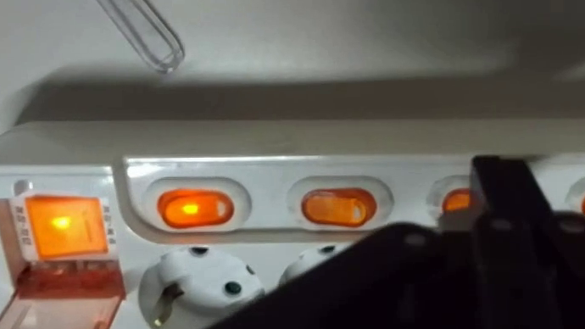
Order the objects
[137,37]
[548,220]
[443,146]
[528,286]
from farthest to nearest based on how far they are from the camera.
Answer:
1. [137,37]
2. [443,146]
3. [548,220]
4. [528,286]

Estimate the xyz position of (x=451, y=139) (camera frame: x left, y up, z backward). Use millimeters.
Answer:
(-49, 8, -186)

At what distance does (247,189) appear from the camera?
18.6 centimetres

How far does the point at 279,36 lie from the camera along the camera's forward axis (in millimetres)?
202

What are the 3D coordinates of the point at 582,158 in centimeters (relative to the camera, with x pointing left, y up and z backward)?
(-8.3, 0.1, -17.0)

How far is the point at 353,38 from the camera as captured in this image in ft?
0.652

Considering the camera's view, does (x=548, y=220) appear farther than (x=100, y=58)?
No

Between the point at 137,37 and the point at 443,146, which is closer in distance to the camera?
the point at 443,146

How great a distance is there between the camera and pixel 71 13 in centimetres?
20.7

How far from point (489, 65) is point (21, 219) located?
15.0 centimetres

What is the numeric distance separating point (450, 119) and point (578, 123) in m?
0.042

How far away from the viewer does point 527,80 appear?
0.197 metres

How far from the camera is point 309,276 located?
0.361 feet

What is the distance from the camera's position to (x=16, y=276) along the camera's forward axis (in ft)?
0.671

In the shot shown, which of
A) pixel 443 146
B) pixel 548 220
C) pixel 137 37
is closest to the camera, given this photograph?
pixel 548 220

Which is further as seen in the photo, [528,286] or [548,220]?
[548,220]

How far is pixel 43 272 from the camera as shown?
0.205 metres

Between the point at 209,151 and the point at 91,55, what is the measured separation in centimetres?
5.6

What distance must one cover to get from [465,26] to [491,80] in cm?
2.1

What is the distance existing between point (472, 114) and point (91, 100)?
127mm

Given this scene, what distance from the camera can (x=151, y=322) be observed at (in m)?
0.207

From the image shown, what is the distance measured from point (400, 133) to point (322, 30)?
1.64 inches

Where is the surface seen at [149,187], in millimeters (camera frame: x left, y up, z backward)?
(40, -6, -189)
